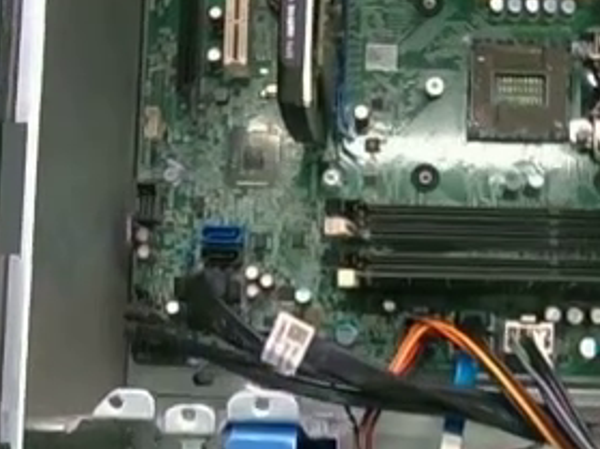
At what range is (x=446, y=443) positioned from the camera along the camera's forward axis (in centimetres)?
29.3

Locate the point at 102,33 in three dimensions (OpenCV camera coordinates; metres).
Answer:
(-0.069, -0.067, 0.318)

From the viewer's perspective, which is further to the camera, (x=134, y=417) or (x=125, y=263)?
(x=125, y=263)

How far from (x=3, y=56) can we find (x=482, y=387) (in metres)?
0.19

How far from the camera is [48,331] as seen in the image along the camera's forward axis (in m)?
0.23

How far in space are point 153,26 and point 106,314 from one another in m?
0.14

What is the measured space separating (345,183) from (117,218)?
0.09 meters

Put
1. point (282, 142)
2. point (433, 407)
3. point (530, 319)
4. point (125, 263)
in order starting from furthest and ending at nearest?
point (282, 142) → point (125, 263) → point (530, 319) → point (433, 407)

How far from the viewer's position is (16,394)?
202mm

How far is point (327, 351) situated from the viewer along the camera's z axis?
279mm

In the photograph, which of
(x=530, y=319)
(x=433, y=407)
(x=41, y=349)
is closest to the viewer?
(x=41, y=349)

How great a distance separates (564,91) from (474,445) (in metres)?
0.15

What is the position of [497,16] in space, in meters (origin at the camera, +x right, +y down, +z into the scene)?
(0.083, -0.087, 0.368)

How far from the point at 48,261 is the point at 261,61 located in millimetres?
173

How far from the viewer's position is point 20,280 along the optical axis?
20.7 centimetres

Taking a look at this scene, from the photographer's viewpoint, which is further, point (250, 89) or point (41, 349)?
point (250, 89)

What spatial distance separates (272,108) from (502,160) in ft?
0.32

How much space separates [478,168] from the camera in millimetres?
357

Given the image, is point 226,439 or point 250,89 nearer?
point 226,439

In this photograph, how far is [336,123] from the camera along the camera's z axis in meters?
0.36

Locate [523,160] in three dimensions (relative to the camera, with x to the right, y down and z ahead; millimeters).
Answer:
(93, -27, 355)

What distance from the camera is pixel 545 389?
0.29 metres

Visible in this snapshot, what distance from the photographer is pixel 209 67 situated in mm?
373
